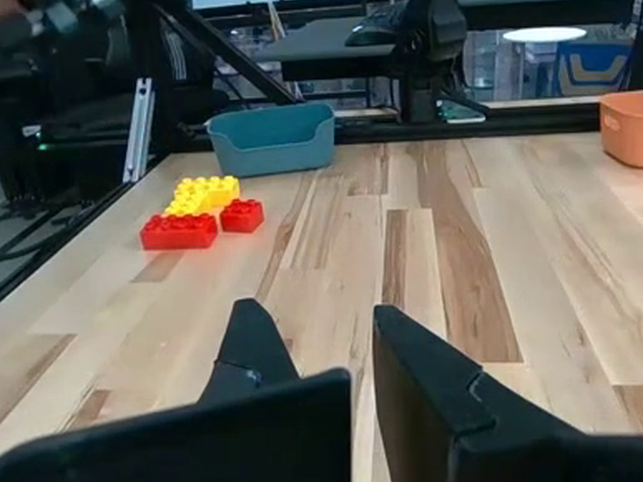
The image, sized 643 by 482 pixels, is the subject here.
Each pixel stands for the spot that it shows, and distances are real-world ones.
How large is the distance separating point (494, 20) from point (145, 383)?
0.92m

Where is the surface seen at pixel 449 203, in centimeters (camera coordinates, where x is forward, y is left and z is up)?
(53.9, -12.9, 3.8)

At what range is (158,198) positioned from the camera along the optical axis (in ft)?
2.07

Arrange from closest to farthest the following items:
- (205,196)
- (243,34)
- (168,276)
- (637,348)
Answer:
1. (637,348)
2. (168,276)
3. (205,196)
4. (243,34)

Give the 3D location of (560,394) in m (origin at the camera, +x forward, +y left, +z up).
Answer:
(0.298, -0.133, -0.086)

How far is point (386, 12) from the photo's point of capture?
2.307ft

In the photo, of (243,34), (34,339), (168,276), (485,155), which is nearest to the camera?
(34,339)

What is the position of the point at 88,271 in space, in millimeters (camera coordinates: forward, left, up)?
(485, 208, -27)

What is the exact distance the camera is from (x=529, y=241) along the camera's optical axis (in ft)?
1.49

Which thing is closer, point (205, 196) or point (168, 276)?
point (168, 276)

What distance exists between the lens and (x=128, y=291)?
0.45m

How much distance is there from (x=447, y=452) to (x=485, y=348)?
295mm

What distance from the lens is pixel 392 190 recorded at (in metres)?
0.58

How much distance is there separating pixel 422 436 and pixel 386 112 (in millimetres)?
781

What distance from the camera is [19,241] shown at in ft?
8.81

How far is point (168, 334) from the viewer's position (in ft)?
1.27

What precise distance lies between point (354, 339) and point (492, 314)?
0.10 meters

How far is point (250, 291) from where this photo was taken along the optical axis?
426mm

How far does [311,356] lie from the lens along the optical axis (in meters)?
0.35

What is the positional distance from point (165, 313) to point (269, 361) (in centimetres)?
35.6

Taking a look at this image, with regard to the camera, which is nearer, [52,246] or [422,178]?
[52,246]

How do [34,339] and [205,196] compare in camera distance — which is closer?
[34,339]

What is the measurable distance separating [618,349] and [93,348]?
0.34 m
